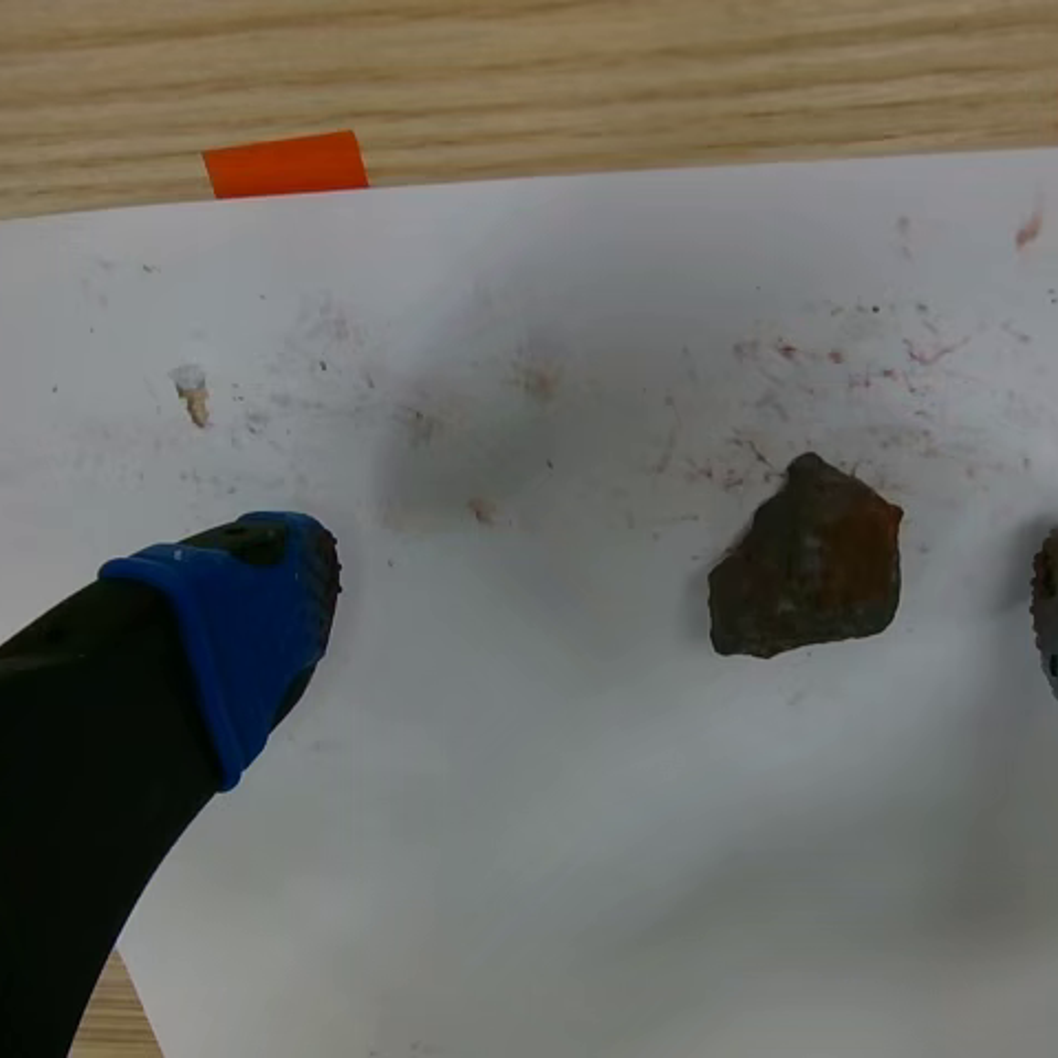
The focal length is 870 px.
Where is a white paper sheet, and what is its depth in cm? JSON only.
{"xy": [541, 827], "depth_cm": 15.3}
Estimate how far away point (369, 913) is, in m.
0.17
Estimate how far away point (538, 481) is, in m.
0.12
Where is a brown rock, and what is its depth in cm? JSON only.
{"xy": [810, 578], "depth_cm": 10.8}
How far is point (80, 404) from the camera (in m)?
0.12
